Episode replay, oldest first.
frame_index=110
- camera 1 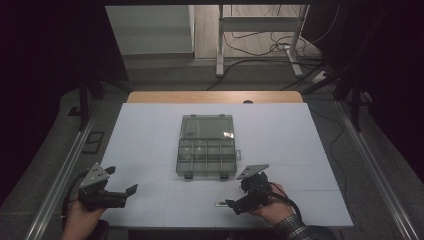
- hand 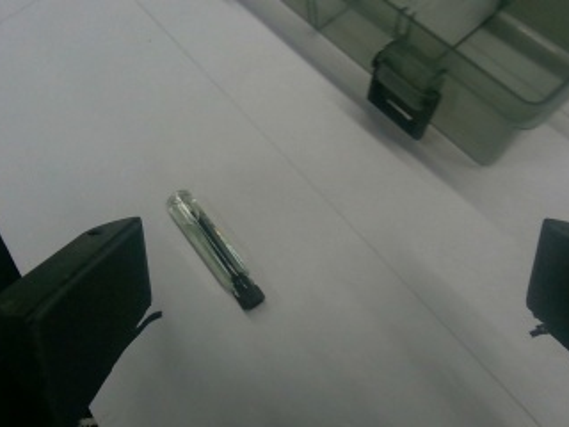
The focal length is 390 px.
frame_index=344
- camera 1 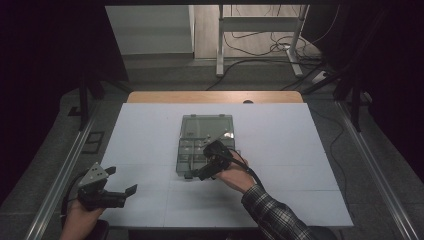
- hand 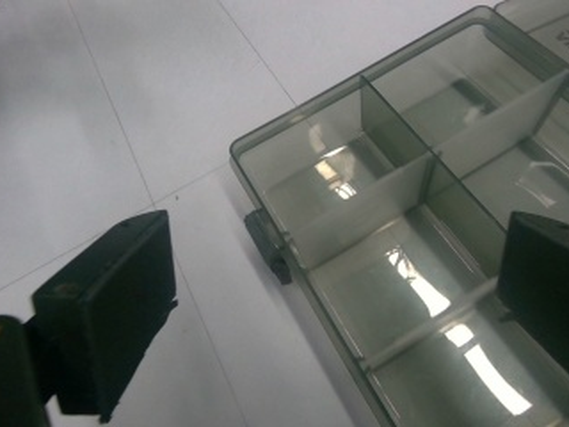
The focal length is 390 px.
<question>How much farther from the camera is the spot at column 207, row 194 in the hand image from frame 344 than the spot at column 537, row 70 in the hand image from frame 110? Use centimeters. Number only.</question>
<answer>5.1</answer>
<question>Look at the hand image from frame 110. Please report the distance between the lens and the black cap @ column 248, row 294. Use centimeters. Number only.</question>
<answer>13.5</answer>
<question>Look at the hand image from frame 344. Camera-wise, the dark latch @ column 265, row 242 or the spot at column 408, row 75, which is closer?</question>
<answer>dark latch @ column 265, row 242</answer>
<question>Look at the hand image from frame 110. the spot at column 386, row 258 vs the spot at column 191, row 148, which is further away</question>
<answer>spot at column 191, row 148</answer>
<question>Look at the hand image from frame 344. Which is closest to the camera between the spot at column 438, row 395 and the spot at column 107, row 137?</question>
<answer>spot at column 438, row 395</answer>
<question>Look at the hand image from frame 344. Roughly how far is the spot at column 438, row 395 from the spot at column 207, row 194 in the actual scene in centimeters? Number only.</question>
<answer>13.8</answer>
